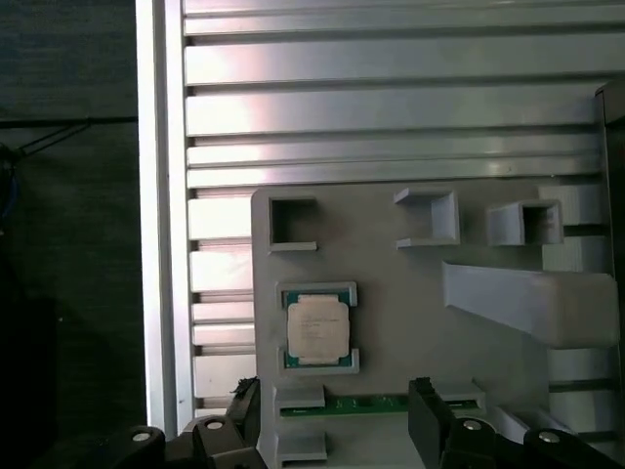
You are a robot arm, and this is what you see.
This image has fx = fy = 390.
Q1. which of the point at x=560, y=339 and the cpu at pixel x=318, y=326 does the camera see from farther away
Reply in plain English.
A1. The cpu at pixel x=318, y=326, by depth.

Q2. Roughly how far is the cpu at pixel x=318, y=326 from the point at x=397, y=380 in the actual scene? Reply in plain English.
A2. My estimate is 7.5 cm.

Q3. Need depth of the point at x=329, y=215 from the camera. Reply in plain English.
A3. 29.1 cm from the camera.

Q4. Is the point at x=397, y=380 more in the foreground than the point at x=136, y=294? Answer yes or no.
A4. yes

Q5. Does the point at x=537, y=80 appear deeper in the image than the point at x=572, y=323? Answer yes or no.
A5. yes

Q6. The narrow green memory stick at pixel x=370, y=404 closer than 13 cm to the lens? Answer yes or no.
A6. no

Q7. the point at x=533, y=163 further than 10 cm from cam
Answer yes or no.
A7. yes

